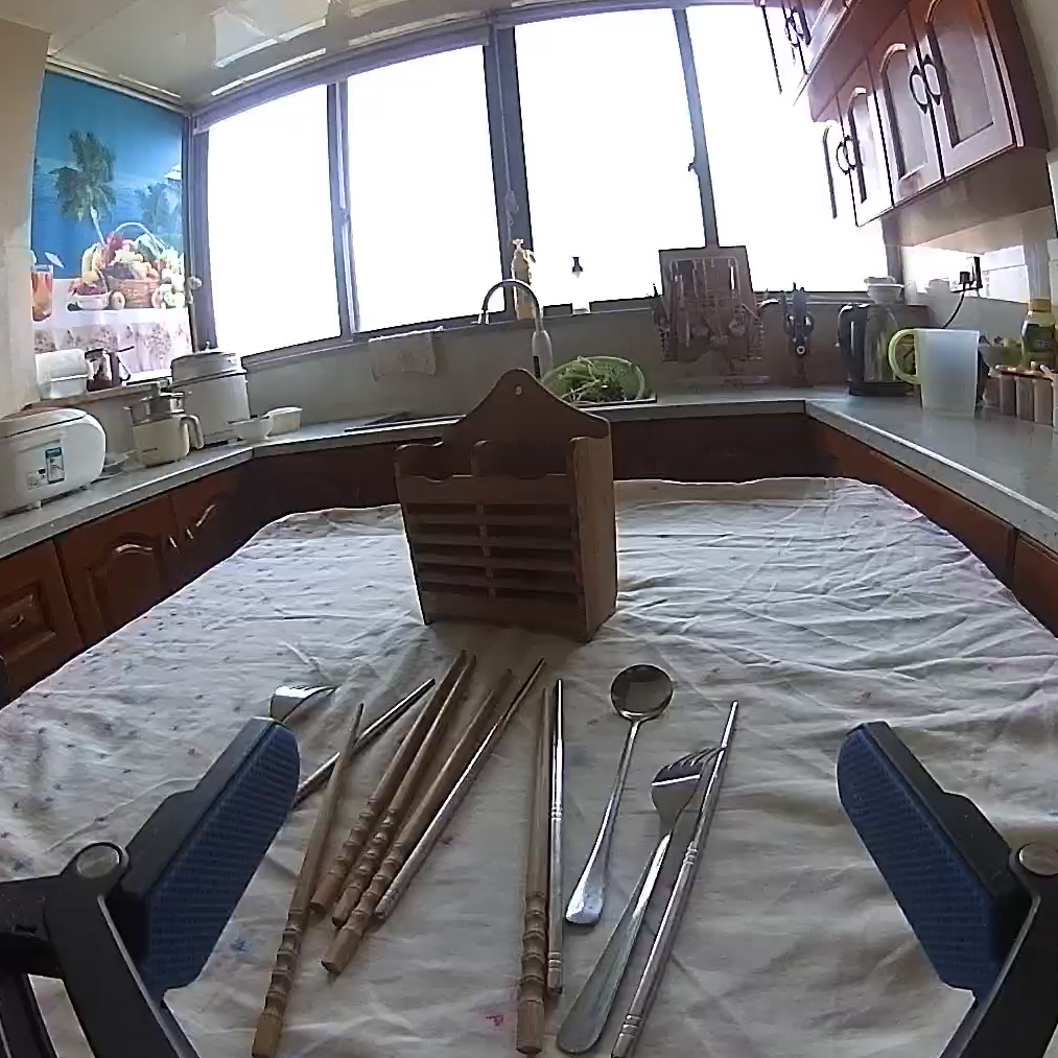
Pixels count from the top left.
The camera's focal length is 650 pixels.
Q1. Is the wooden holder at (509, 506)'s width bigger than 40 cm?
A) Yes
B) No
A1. B) No

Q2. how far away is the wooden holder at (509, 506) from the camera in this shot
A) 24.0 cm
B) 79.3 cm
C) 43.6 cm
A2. C) 43.6 cm

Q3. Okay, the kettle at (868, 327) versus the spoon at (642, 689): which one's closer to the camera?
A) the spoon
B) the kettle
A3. A) the spoon

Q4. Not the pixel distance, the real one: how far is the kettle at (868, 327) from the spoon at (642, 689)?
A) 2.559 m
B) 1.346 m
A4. B) 1.346 m

